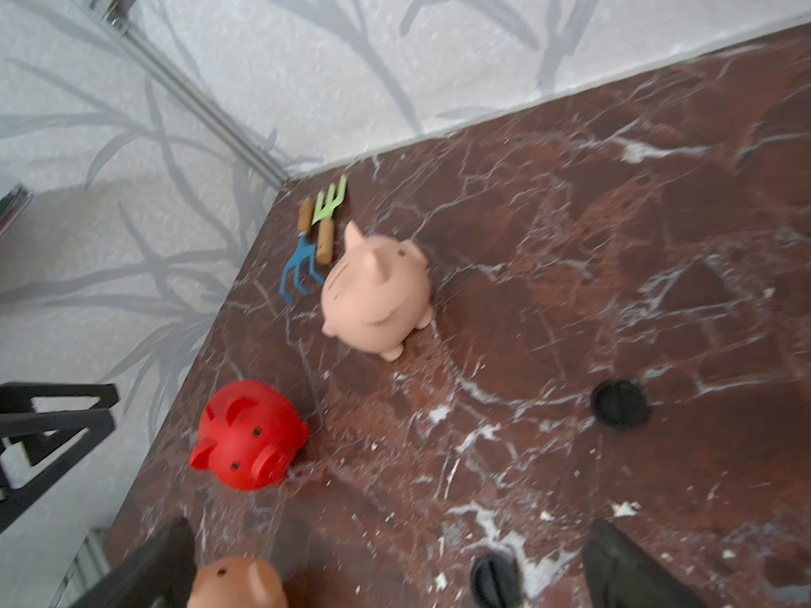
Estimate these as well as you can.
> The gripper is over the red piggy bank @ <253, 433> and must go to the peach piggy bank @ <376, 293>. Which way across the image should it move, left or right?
right
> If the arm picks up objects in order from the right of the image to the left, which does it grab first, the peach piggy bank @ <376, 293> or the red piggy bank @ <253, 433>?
the peach piggy bank
